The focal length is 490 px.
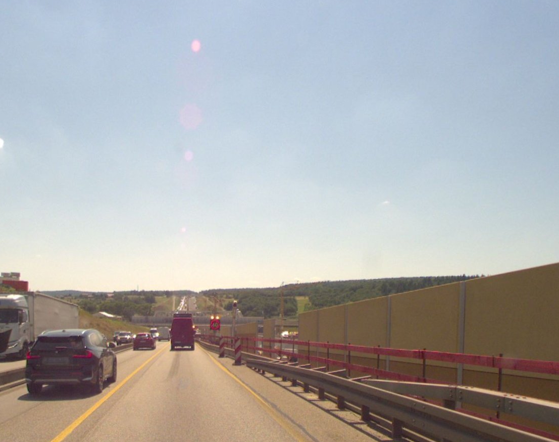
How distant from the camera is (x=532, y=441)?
13.3 ft

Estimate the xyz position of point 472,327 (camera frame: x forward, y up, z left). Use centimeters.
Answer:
(1462, -298, -515)

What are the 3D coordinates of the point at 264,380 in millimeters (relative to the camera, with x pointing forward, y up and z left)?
(14545, -4715, 455)

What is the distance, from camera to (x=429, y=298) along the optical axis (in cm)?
1707

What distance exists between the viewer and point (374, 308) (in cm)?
2151

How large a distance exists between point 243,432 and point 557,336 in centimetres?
781

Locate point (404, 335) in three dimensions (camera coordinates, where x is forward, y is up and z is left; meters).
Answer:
(18.56, -4.12, -4.35)

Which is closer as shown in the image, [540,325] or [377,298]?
[540,325]

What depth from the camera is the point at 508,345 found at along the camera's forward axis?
13058 mm

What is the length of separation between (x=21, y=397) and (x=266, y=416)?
596 centimetres

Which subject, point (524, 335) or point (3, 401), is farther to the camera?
point (524, 335)

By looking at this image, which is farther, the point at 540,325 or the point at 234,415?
the point at 540,325

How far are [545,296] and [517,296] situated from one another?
911 millimetres

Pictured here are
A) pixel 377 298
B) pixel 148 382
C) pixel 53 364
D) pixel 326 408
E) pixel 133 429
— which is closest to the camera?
pixel 133 429

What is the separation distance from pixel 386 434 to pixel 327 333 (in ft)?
68.3

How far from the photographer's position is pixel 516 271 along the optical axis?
13221mm

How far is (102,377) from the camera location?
1176 centimetres

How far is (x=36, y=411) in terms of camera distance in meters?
8.18

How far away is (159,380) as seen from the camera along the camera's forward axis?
14.1 metres

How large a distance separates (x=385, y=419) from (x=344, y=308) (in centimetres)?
1755

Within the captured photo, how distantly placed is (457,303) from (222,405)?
872cm

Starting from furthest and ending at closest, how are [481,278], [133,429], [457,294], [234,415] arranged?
[457,294] → [481,278] → [234,415] → [133,429]

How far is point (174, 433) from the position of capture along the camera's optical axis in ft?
21.6
